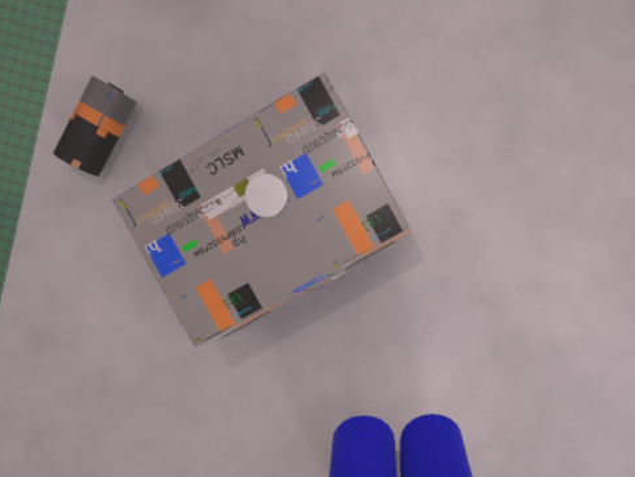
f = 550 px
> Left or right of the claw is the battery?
Left
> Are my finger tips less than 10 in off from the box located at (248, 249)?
Yes
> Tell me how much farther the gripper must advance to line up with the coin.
7.0 in
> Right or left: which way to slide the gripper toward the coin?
Left
